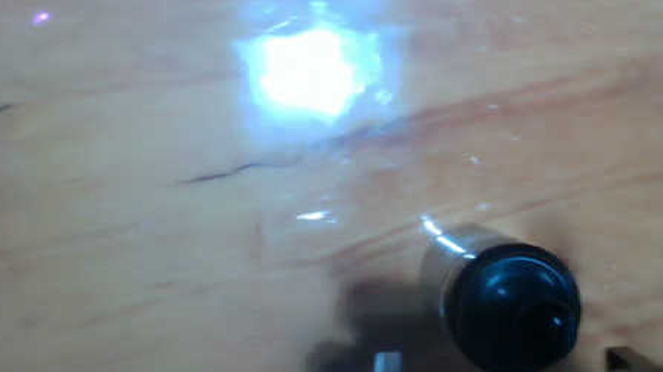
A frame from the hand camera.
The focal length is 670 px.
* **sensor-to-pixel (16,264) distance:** 42.0cm
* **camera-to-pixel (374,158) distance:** 41.8cm
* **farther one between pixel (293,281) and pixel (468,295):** Pixel (293,281)
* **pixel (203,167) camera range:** 41.9cm
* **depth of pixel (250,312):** 42.1cm
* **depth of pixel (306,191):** 41.9cm
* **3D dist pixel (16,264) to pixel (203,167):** 12.5cm
